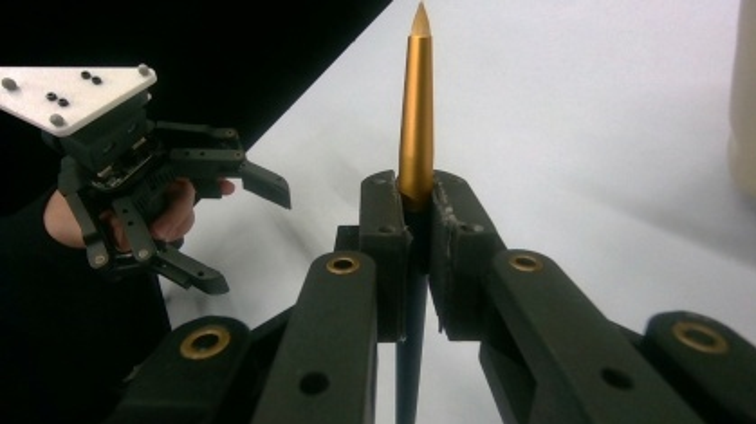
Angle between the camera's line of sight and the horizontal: 40°
